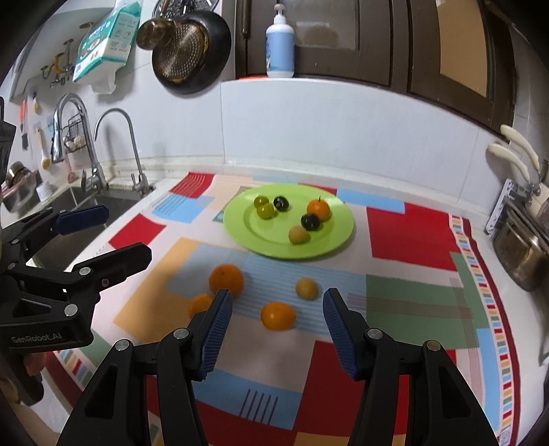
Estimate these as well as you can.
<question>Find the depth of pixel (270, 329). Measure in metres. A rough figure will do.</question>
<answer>0.20</answer>
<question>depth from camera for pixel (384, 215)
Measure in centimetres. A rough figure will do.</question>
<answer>39</answer>
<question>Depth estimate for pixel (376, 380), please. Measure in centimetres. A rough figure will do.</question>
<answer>5</answer>
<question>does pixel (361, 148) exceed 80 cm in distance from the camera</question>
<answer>no</answer>
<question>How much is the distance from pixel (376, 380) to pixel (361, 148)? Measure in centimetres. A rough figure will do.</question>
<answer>43</answer>
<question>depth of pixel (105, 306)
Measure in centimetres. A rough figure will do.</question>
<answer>21</answer>
